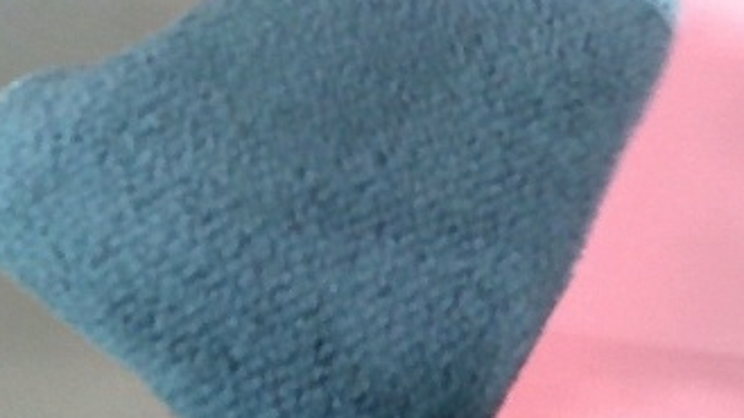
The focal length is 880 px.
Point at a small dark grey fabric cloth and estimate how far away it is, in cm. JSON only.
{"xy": [313, 204], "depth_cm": 11.3}
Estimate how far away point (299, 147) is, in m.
0.115
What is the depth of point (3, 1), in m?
0.307
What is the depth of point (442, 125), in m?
0.120
